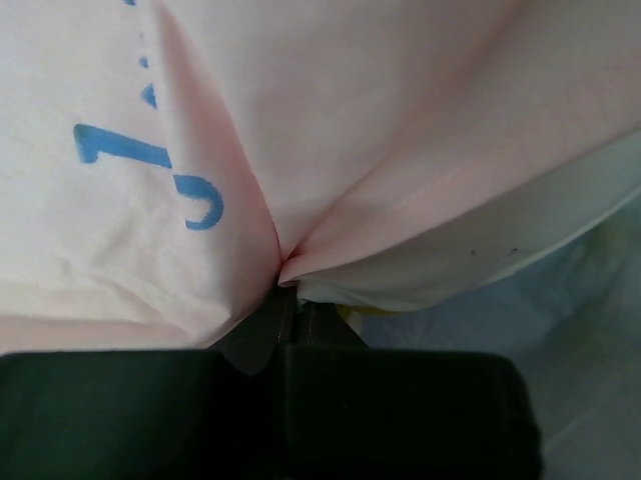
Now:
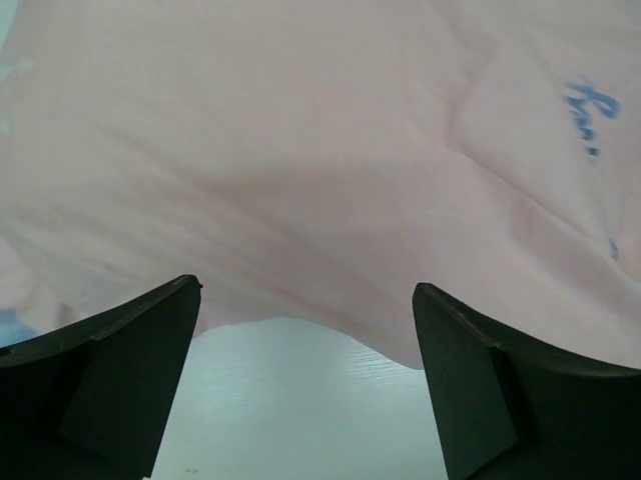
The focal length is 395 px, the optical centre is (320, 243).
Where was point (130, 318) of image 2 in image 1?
on the gripper
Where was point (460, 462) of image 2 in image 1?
on the gripper
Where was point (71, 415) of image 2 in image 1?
on the gripper
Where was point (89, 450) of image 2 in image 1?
on the gripper
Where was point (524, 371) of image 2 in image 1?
on the gripper
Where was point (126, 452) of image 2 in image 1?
on the gripper
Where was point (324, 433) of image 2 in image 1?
out of view
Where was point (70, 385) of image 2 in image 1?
on the gripper
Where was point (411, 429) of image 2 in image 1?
out of view
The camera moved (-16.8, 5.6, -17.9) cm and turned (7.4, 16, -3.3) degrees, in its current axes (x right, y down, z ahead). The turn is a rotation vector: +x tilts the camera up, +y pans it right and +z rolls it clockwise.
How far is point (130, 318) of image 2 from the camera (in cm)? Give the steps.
In image 1: it moves with the camera, so can't triangulate
Depth ≈ 10.0 cm
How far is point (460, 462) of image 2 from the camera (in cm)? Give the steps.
In image 1: it moves with the camera, so can't triangulate
Depth ≈ 9.9 cm
